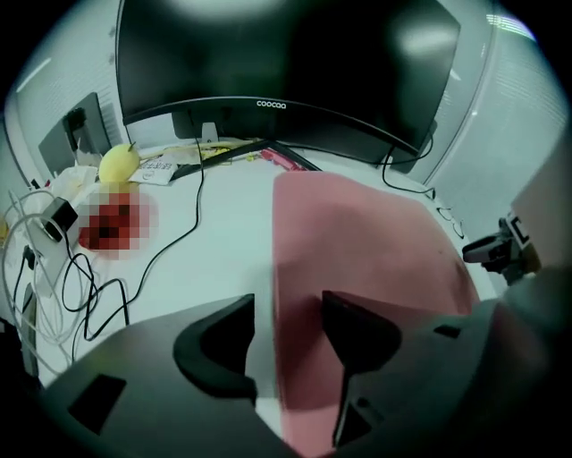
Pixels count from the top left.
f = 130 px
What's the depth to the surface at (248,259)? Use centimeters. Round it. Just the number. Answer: 13
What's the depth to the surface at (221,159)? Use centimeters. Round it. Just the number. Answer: 22
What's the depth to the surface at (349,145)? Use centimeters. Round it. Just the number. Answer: 32
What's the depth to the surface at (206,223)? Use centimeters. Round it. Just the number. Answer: 14
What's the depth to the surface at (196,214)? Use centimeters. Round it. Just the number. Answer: 15
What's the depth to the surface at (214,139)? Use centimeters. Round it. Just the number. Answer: 29
